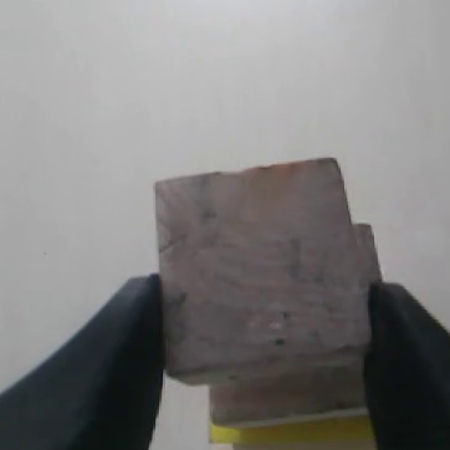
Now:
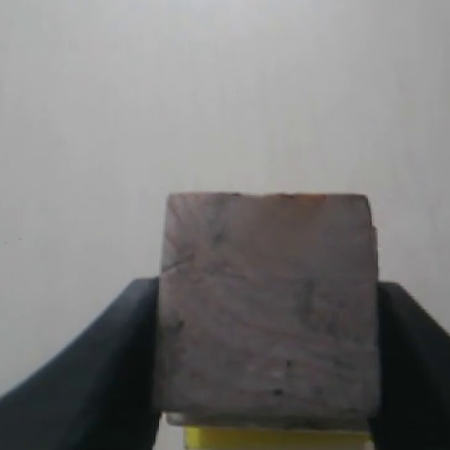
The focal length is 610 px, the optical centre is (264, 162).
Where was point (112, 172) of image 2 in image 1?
[142, 184]
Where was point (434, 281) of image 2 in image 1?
[447, 290]
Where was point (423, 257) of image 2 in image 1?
[437, 267]
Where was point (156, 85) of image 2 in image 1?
[183, 102]
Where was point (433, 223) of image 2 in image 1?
[447, 234]
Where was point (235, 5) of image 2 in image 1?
[258, 26]
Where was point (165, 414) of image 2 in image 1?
on the gripper
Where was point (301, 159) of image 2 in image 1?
hidden
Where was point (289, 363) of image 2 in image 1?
on the gripper
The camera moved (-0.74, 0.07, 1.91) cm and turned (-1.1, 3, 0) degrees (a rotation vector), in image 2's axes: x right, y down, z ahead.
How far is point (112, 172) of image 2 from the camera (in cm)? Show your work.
In image 1: (142, 184)
Lens distortion: small
With the camera's turn undone = (142, 184) rotated by (1.1, -3, 0) degrees = (108, 172)
Parallax in x = 108 − 112 = -4 px, too small to triangulate
Depth ≈ 36.7 cm
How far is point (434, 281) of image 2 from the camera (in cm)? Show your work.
In image 1: (447, 290)
Lens distortion: small
With the camera's turn undone = (447, 290) rotated by (1.1, -3, 0) degrees = (412, 276)
Parallax in x = 412 − 434 = -22 px
Pixels from centre = 412 − 264 = 148 px
Depth = (focal length × move right − pixels from centre × move ahead) / parallax = (610 × (-0.74) − 148 × 1.91) / (-22) = (-451.4 − 282.68) / (-22) = -734.08 / (-22) = 33.4 cm
